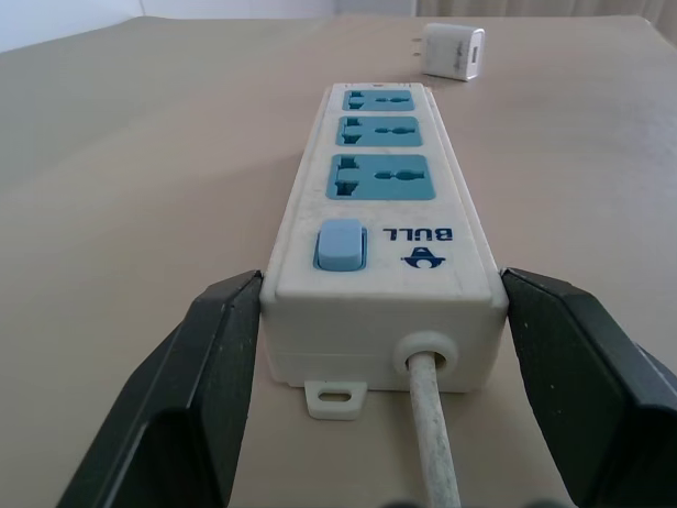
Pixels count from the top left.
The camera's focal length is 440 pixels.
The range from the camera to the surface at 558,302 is 0.076 m.
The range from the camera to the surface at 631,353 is 0.064 m.
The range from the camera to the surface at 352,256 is 0.101 m.
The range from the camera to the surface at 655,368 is 0.062 m.
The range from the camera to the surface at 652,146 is 0.237 m.
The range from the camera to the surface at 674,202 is 0.189 m.
